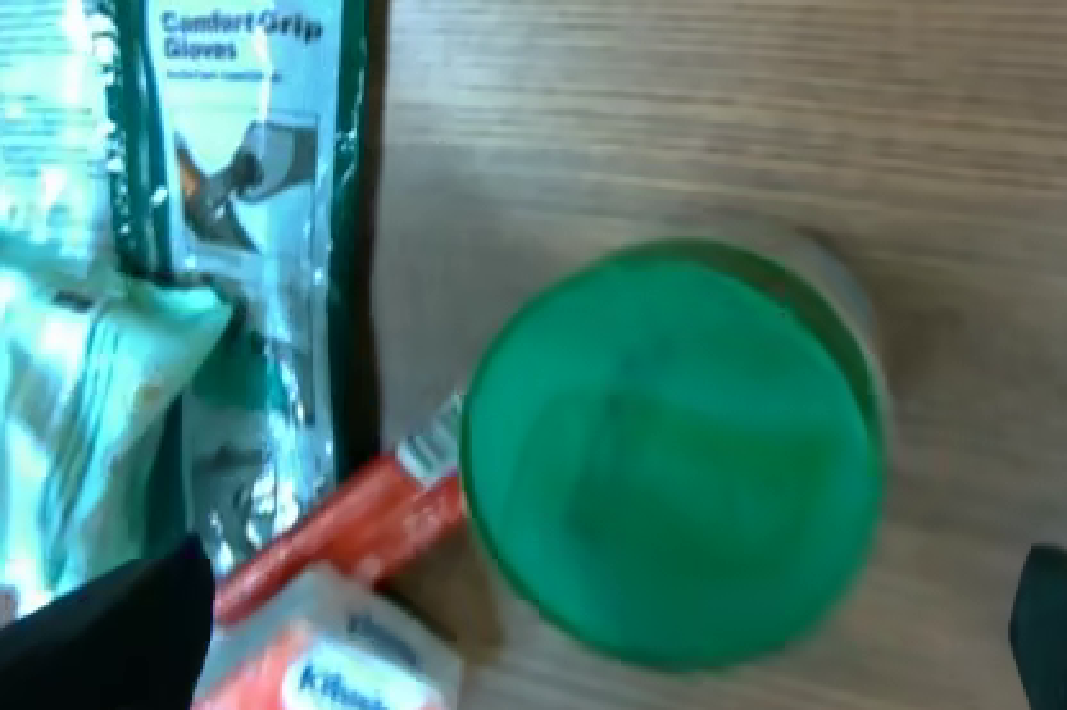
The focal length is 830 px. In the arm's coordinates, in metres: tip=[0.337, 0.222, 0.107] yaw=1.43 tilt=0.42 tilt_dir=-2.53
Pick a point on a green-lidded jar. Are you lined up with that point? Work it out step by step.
Green-lidded jar: pixel (675, 431)
Spot straight below the gripper: (674, 486)
Gap right in the image ≈ 0.001 m
Gap up in the image ≈ 0.008 m
Image right, in the arm's axes = (cos(yaw), sin(yaw)) = (cos(1.43), sin(1.43)) = (0.140, 0.990)
Image up, in the arm's axes = (-sin(yaw), cos(yaw)) = (-0.990, 0.140)
Move = gap right × image right + gap up × image up = 0.001 × (0.140, 0.990) + 0.008 × (-0.990, 0.140) = (-0.008, 0.002) m
Target = tip + move = (0.337, 0.222) + (-0.008, 0.002) = (0.329, 0.224) m
Length of the move = √((-0.008)² + 0.002²) = 0.008 m
Lined up (within 0.02 m)? 0.008 < 0.02, so yes
